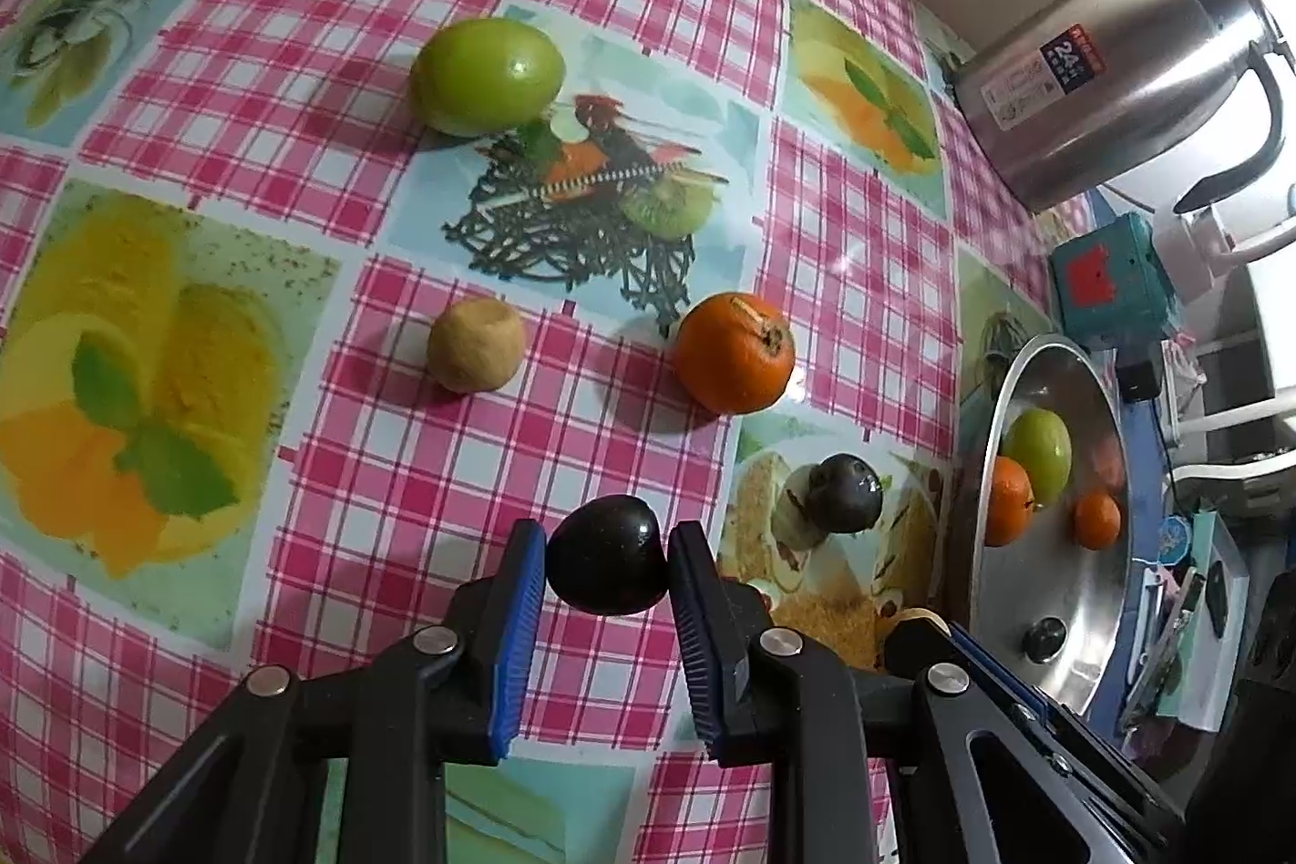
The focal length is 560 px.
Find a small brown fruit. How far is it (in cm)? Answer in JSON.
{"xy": [477, 340], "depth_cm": 13.4}
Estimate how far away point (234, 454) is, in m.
0.126
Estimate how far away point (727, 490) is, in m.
0.174
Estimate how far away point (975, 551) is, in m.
0.169
